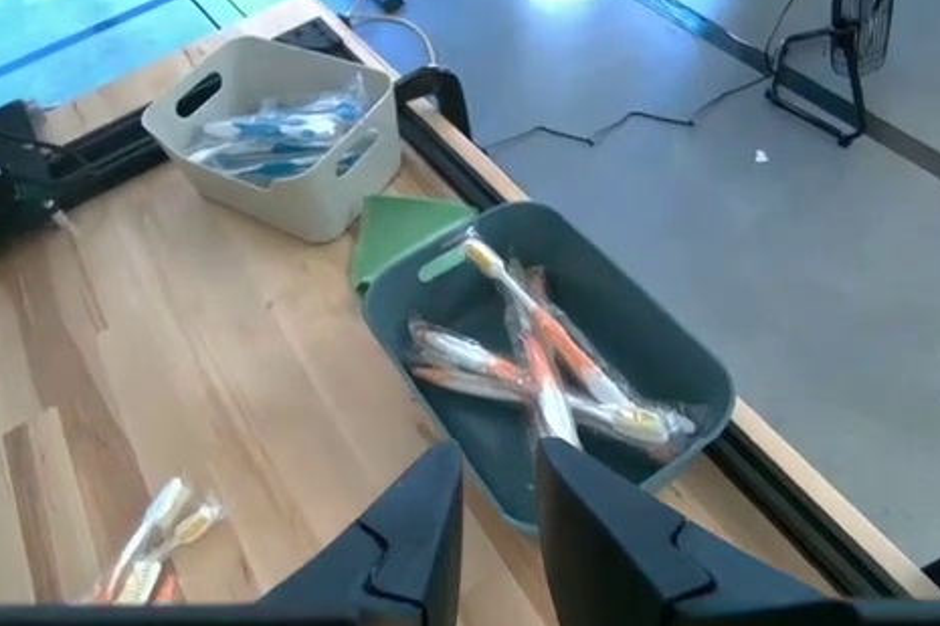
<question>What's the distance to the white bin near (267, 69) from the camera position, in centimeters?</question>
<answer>Depth: 60.6 centimeters.</answer>
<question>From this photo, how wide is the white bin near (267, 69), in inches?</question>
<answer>6.1 inches</answer>
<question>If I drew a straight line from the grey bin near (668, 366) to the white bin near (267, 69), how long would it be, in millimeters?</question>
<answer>I'd say 461 millimeters.</answer>
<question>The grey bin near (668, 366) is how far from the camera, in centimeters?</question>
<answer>37.8 centimeters.</answer>
